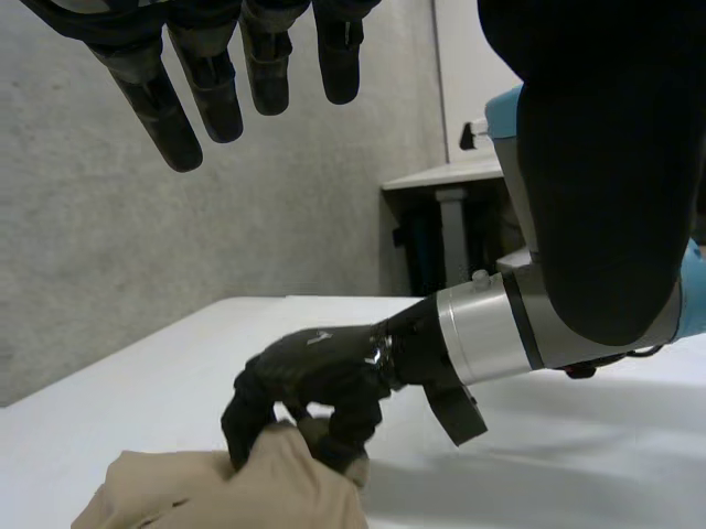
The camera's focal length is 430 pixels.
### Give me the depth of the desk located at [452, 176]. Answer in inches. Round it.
roughly 69in

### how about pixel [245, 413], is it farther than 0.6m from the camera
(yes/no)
no

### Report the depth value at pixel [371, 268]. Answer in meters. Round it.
roughly 1.74m

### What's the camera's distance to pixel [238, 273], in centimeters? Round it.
roughly 105cm

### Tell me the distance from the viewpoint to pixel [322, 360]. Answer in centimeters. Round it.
roughly 28cm

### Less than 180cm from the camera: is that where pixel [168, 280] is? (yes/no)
yes

